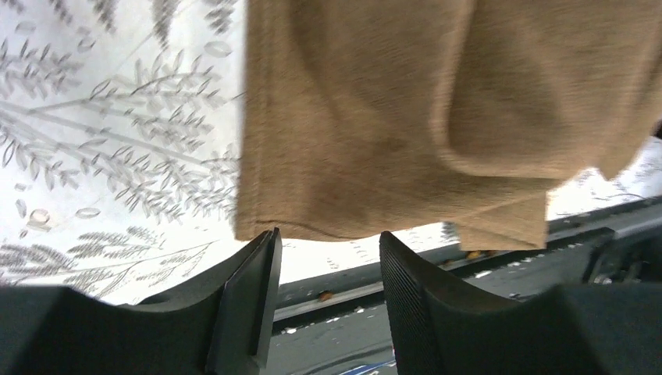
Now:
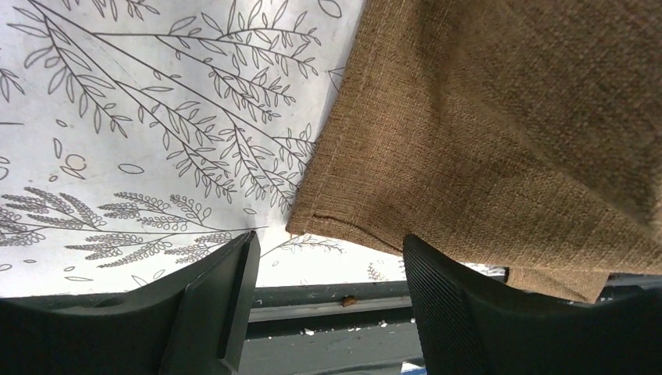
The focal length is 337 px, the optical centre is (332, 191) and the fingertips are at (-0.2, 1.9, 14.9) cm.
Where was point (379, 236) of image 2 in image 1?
[319, 228]
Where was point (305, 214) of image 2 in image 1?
[247, 222]
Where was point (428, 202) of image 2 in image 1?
[348, 188]
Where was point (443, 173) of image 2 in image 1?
[353, 160]
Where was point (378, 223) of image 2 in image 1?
[315, 217]
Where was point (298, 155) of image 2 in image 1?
[229, 171]
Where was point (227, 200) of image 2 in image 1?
[178, 223]
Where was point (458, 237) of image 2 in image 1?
[377, 212]
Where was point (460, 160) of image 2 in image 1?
[361, 146]
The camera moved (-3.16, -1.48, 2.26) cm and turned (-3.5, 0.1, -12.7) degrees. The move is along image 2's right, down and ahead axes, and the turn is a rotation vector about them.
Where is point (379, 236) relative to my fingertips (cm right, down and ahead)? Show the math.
Match in image 1: (319, 228)
Lens distortion: small
Corrected for the turn = (319, 228) rotated by (3.5, -0.1, 12.7) degrees = (313, 204)
Disparity in x = 313 - 379 = -66 px
Pixels from centre = 313 - 332 = -19 px
Depth = (focal length * move right - pixels from centre * move ahead) / disparity = (337 * (-3.16) - (-19) * 2.26) / (-66) = (-1064.92 - (-42.94)) / (-66) = -1021.98 / (-66) = 15.5 cm
Right of the camera = (x - centre x) * depth / focal length = (379 - 332) * 15.5 / 337 = 2.2 cm
Down from the camera = (y - centre y) * depth / focal length = (236 - 191) * 15.5 / 337 = 2.1 cm
From the fingertips = (right, down, depth) - fingertips = (2.2, 2.1, 15.5) - (-0.2, 1.9, 14.9) = (2.4, 0.2, 0.6) cm
Between the fingers? maybe
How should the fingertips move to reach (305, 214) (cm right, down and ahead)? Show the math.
Match in image 1: (247, 222)
Lens distortion: small
Corrected for the turn = (247, 222) rotated by (3.5, -0.1, 12.7) degrees = (244, 182)
Disparity in x = 244 - 305 = -61 px
Pixels from centre = 244 - 332 = -88 px
Depth = (focal length * move right - pixels from centre * move ahead) / disparity = (337 * (-3.16) - (-88) * 2.26) / (-61) = (-1064.92 - (-198.88)) / (-61) = -866.04 / (-61) = 14.2 cm
Right of the camera = (x - centre x) * depth / focal length = (305 - 332) * 14.2 / 337 = -1.1 cm
Down from the camera = (y - centre y) * depth / focal length = (214 - 191) * 14.2 / 337 = 1.0 cm
From the fingertips = (right, down, depth) - fingertips = (-1.1, 1.0, 14.2) - (-0.2, 1.9, 14.9) = (-0.9, -0.9, -0.7) cm
Between the fingers? maybe
